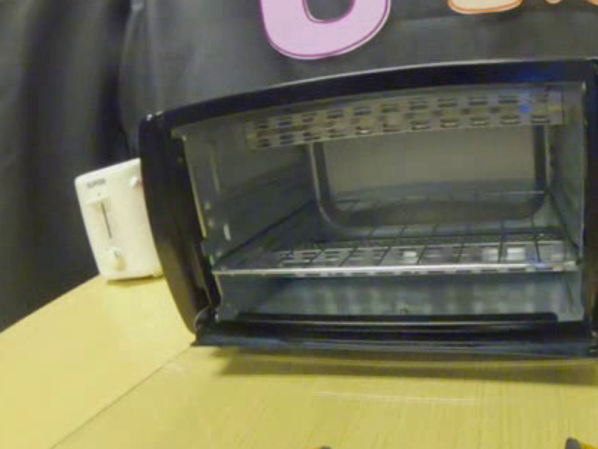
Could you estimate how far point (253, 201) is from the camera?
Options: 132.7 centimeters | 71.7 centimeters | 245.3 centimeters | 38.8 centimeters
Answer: 38.8 centimeters
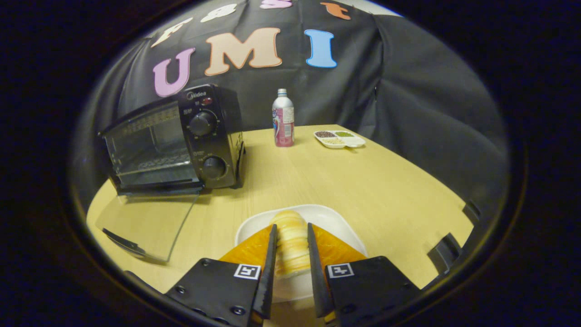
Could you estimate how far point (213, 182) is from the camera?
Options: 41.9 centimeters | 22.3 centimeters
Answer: 22.3 centimeters
